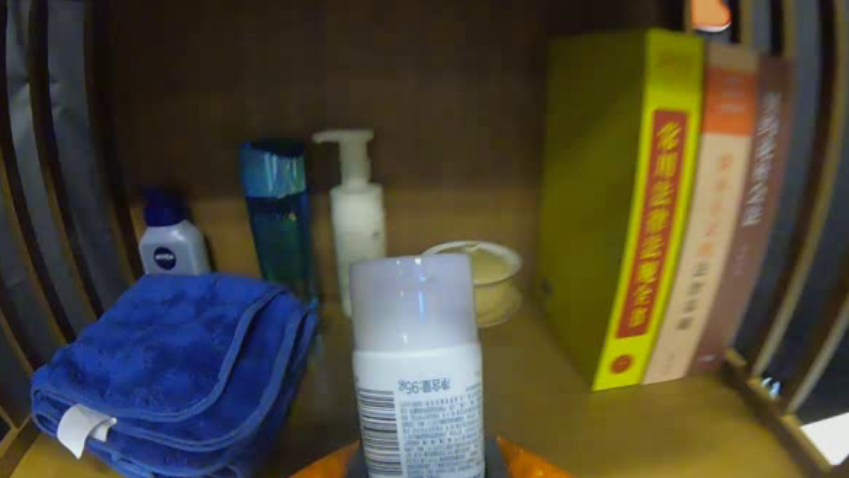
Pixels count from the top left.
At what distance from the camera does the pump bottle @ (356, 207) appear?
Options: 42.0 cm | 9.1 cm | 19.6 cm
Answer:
42.0 cm
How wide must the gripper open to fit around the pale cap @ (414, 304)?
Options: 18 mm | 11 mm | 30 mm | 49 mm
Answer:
30 mm
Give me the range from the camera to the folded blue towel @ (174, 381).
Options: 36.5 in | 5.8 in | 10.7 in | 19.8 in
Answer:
10.7 in
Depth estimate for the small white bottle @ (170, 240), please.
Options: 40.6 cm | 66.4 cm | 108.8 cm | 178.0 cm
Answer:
40.6 cm
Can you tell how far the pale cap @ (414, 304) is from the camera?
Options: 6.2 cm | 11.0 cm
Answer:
11.0 cm
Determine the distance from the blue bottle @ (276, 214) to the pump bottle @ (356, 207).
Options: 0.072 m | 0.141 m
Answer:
0.072 m
